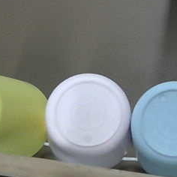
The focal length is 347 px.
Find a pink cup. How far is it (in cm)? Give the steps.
Location: (88, 117)
Endpoints: (45, 119), (129, 121)
Size in pixels = √((129 - 45)² + (121 - 119)²) = 84 px
Actual size ≈ 5.6 cm
Distance = focal length × actual size / size in pixels = 347 × 5.6 / 84 = 23.1 cm
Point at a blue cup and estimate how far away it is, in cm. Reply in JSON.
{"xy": [176, 127], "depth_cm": 22.3}
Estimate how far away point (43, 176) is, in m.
0.205
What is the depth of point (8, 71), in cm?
42.2
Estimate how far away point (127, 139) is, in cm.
23.9
